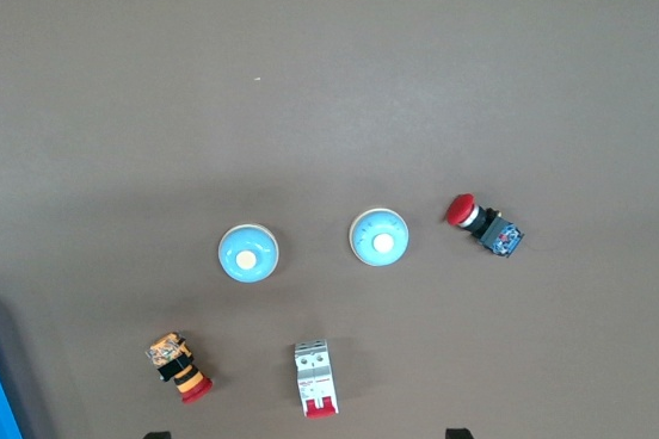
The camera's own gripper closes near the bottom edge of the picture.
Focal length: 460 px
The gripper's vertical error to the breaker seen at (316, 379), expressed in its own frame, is 0.092 meters down.
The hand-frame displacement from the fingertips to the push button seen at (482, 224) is 0.167 meters right, 0.070 meters up and 0.336 meters forward.
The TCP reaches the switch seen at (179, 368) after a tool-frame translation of 0.161 meters left, 0.086 meters down and 0.335 meters forward.
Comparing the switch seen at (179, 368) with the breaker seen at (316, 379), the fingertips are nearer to the breaker.
